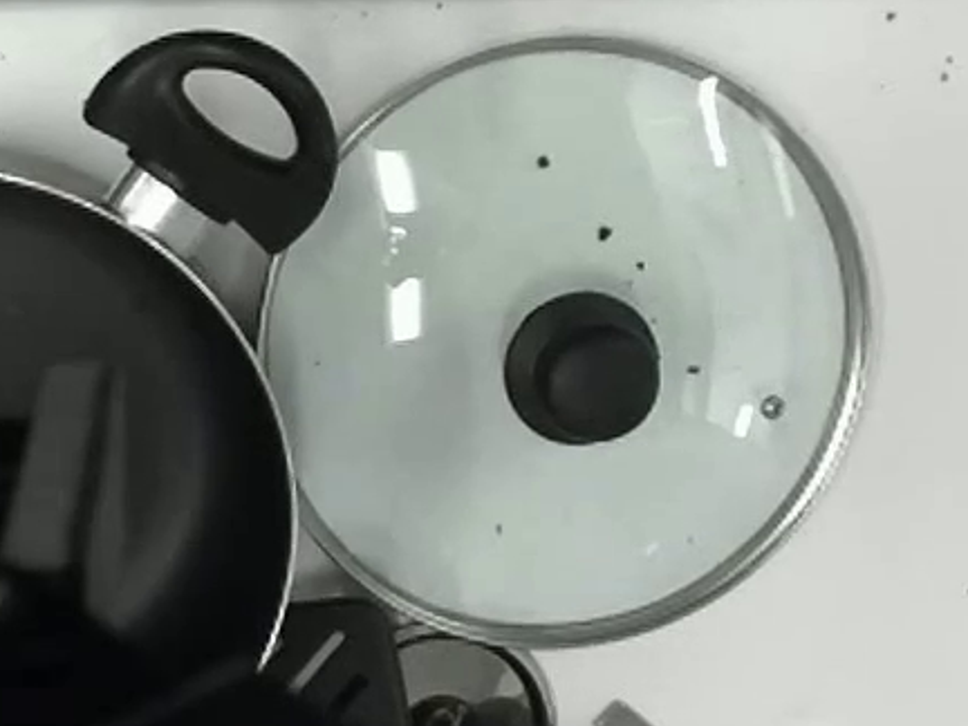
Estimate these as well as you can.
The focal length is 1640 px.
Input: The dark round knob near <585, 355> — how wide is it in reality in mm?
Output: 60 mm
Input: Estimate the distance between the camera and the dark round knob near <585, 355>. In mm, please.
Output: 641 mm
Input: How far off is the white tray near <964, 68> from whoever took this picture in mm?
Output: 655 mm
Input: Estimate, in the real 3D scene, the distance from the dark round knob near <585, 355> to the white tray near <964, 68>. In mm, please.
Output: 191 mm
